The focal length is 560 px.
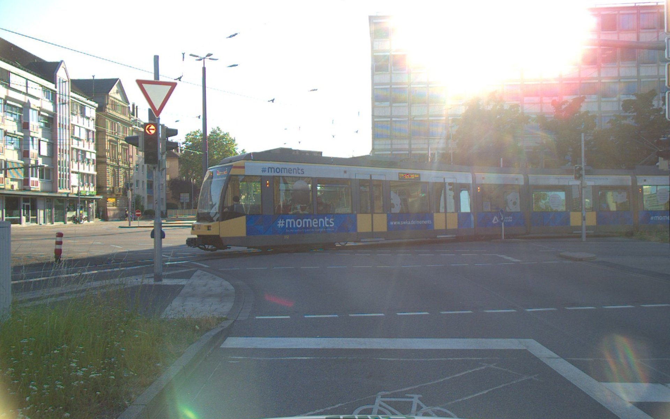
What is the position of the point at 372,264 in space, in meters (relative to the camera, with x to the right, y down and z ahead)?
(0.89, 1.54, 15.68)

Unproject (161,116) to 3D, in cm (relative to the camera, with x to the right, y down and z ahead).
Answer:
(-370, -178, 1165)

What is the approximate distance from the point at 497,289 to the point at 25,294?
26.5 ft

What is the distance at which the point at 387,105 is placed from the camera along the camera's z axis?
55355mm

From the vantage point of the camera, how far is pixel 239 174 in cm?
1830

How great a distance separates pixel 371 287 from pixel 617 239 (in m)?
17.6

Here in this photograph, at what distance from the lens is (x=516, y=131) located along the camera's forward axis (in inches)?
1851

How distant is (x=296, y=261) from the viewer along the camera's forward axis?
1641cm

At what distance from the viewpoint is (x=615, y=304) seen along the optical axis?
29.8 ft

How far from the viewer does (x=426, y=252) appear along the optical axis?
19444 mm

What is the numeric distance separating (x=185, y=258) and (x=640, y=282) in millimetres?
12376

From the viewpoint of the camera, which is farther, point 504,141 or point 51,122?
point 51,122

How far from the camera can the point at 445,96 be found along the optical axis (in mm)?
54890

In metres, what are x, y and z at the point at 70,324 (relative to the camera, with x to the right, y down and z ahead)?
(-2.49, 1.04, 5.18)

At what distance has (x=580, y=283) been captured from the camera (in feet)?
38.1

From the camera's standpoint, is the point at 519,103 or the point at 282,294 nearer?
the point at 282,294

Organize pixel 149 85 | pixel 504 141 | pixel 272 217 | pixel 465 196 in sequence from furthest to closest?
1. pixel 504 141
2. pixel 465 196
3. pixel 272 217
4. pixel 149 85

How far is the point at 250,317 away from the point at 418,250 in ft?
42.7

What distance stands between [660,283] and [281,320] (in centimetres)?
828

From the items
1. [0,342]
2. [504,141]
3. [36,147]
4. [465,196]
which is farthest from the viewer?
[36,147]

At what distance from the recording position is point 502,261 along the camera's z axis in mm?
16344

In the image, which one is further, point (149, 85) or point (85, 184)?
point (85, 184)

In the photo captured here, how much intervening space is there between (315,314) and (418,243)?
1649cm
